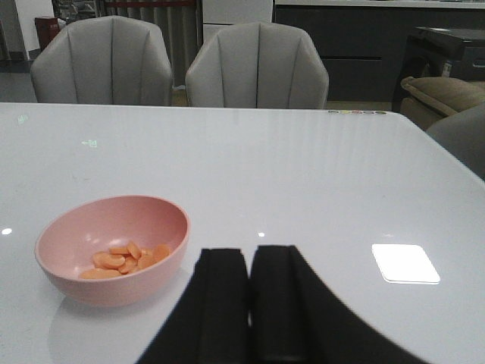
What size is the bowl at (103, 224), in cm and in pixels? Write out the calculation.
Actual size ~ 12.6 cm
Edge pixels: (35, 251), (184, 251)
Size in the image = 184 - 35 = 149 px
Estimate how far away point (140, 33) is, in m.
1.31
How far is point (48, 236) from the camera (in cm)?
35.0
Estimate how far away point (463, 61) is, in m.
1.59
